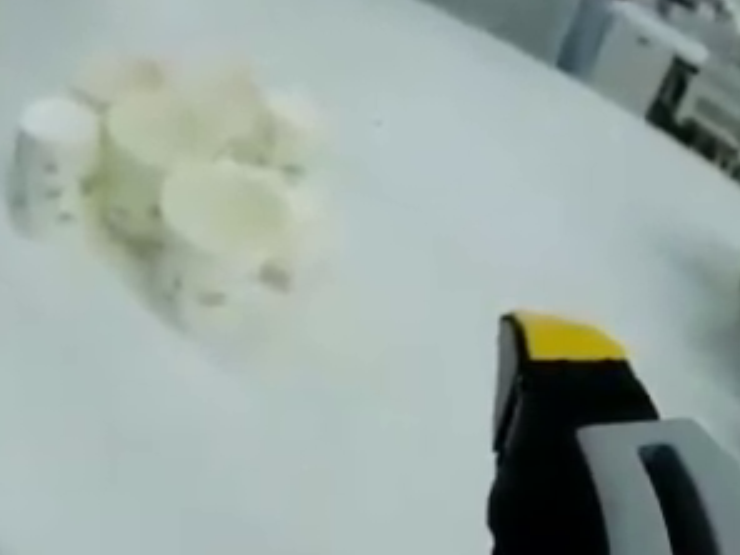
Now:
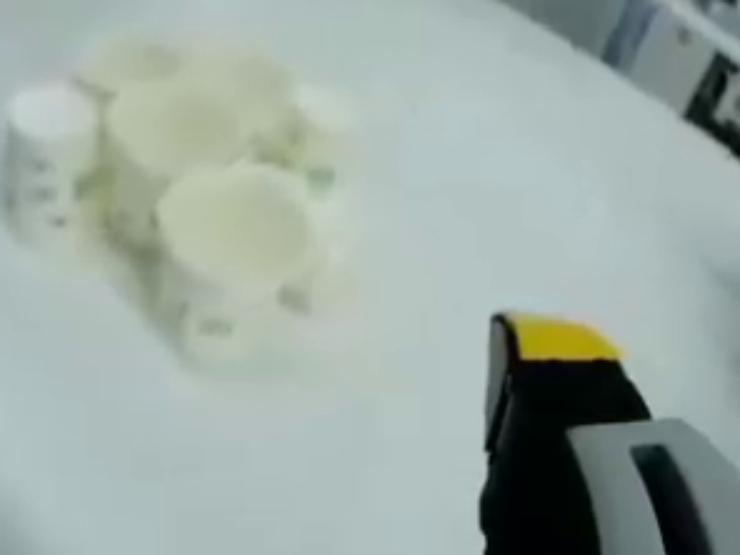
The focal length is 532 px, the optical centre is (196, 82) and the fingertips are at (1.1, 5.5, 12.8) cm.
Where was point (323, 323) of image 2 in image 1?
[307, 305]
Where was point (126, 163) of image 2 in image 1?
[125, 164]
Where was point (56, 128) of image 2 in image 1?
[65, 133]
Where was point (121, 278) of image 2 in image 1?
[123, 266]
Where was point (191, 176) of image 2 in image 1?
[183, 169]
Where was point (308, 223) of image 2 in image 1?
[289, 209]
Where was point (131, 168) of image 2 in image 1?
[129, 167]
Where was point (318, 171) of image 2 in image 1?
[294, 167]
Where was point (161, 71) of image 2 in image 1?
[149, 84]
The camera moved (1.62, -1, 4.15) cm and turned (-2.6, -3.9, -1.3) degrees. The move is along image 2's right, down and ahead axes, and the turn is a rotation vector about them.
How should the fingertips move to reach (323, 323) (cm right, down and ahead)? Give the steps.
In image 1: (307, 305)
Lens distortion: too large to triangulate
Estimated depth ≈ 28.8 cm
Right of the camera ≈ 7.6 cm
Down from the camera ≈ 14.4 cm
Offset = (right, down, depth) - fingertips = (7.6, 14.4, 28.8) - (1.1, 5.5, 12.8) = (6.5, 8.9, 16.0) cm
Would the fingertips close on that exact spot? no
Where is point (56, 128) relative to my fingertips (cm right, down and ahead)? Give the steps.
In image 1: (65, 133)
Lens distortion: small
Corrected for the turn = (65, 133) rotated by (2.6, 3.9, 1.3) degrees = (102, 106)
Disparity in x = 102 - 56 = 46 px
Pixels from centre = 102 - 196 = -94 px
Depth = (focal length * move right - pixels from centre * move ahead) / disparity = (532 * 1.62 - (-94) * 4.15) / 46 = (861.84 - (-390.1)) / 46 = 1251.94 / 46 = 27.2 cm
Right of the camera ≈ -7.4 cm
Down from the camera ≈ 2.4 cm
Offset = (right, down, depth) - fingertips = (-7.4, 2.4, 27.2) - (1.1, 5.5, 12.8) = (-8.5, -3.1, 14.4) cm
Would the fingertips close on that exact spot? no
